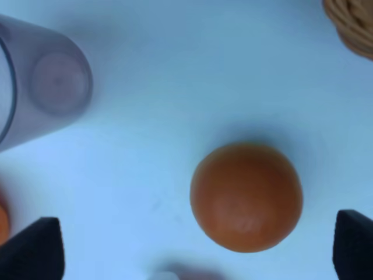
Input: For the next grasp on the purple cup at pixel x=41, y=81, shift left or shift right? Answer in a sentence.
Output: In the photo, the purple cup at pixel x=41, y=81 is found to the left of the gripper.
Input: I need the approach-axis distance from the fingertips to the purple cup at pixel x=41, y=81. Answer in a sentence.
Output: Measured along the approach axis, the fingertips are short of the purple cup at pixel x=41, y=81 by 5.7 cm.
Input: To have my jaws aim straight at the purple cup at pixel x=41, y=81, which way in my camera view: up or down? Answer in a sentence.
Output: Aiming the end effector at the purple cup at pixel x=41, y=81 requires, in the camera image, a move up.
